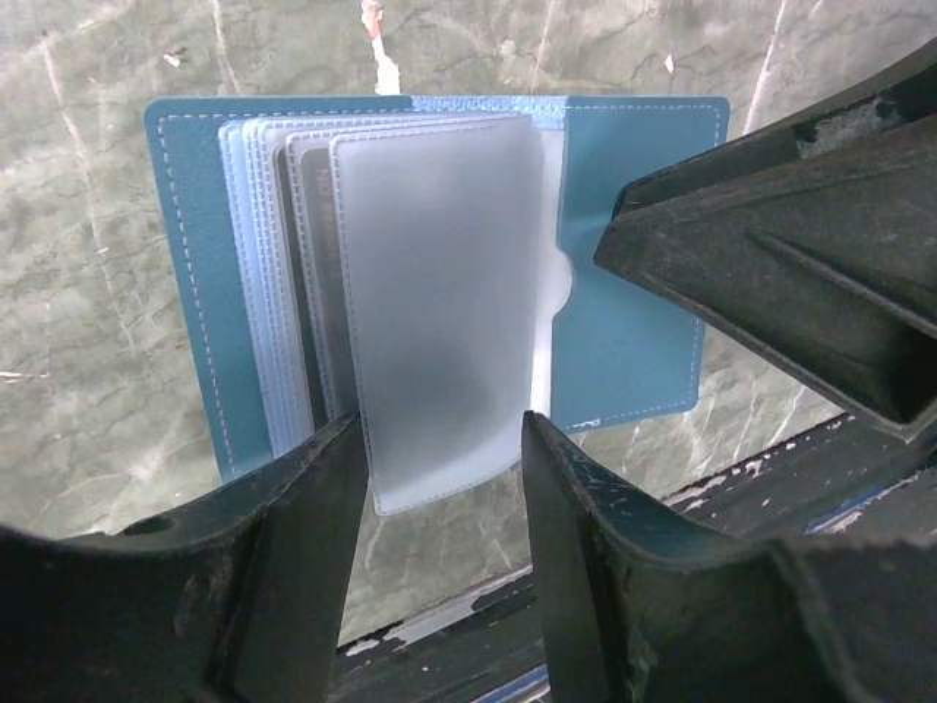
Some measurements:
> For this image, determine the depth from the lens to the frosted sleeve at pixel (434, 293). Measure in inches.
around 6.0 in
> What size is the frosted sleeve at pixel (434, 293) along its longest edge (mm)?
around 105 mm
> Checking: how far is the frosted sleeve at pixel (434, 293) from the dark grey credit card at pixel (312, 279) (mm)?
around 31 mm
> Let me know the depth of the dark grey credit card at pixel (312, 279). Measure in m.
around 0.144 m
